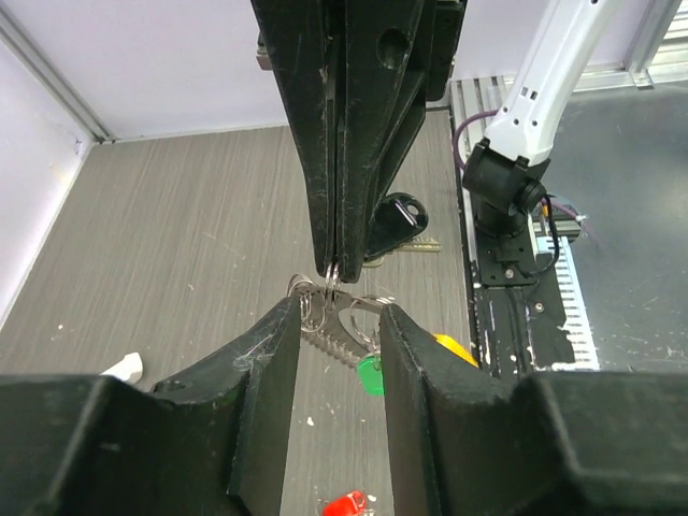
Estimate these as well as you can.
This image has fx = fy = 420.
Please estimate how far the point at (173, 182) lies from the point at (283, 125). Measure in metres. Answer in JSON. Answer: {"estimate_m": 0.22}
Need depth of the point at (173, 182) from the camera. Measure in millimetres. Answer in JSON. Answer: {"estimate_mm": 746}
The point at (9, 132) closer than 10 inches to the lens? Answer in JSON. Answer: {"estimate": false}
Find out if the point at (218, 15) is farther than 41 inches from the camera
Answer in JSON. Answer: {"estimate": false}
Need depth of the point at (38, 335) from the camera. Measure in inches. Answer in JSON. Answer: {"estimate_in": 25}
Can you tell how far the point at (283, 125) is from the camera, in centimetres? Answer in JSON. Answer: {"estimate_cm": 78}
